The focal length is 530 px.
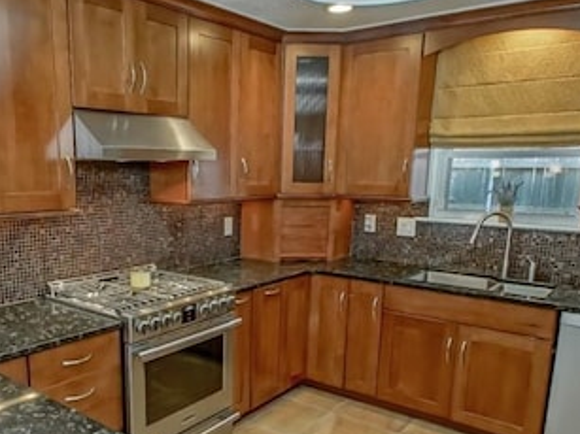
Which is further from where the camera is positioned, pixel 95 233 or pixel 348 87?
pixel 348 87

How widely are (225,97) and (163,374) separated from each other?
1602mm

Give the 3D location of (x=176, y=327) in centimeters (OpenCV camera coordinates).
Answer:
(-53, 52, 238)

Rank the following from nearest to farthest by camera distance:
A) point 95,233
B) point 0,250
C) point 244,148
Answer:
point 0,250 → point 95,233 → point 244,148

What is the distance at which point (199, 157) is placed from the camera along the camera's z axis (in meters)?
2.67

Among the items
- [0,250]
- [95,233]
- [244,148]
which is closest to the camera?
[0,250]

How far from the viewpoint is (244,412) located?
301cm

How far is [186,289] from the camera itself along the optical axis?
2.58 m

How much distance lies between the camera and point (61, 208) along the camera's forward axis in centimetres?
222

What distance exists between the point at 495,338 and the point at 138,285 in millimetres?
1880

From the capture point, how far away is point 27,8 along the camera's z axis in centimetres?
206

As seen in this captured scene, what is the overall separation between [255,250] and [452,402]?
154cm

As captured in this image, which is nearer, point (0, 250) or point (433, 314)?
point (0, 250)

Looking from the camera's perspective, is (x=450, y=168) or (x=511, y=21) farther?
(x=450, y=168)

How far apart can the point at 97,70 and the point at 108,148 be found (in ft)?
1.21

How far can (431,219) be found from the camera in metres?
3.56

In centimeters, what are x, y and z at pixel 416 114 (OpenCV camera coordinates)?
(73, -60, 333)

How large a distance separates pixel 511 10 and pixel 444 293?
4.92ft

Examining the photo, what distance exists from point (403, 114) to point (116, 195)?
1771mm

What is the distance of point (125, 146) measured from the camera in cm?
231

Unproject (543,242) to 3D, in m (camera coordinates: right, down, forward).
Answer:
(1.42, 0.16, 3.24)

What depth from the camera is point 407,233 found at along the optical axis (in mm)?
3650

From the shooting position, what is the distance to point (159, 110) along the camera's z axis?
105 inches
